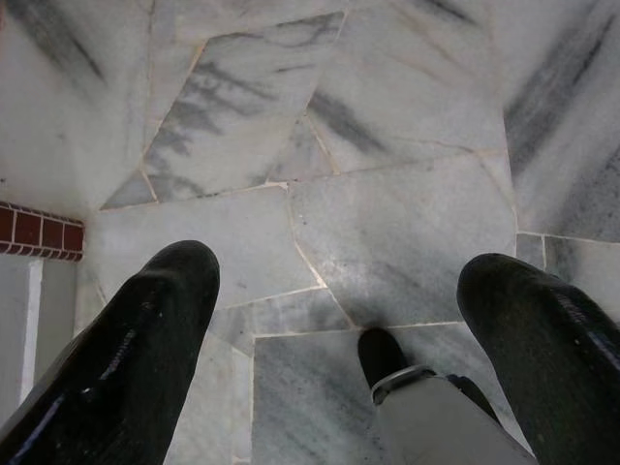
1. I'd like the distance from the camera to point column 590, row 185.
roughly 0.659 m
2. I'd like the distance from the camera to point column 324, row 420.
roughly 0.639 m
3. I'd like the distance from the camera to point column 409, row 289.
roughly 0.655 m
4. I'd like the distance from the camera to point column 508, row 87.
roughly 0.687 m
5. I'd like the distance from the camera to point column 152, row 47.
roughly 0.754 m
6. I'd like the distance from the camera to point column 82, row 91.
roughly 0.757 m
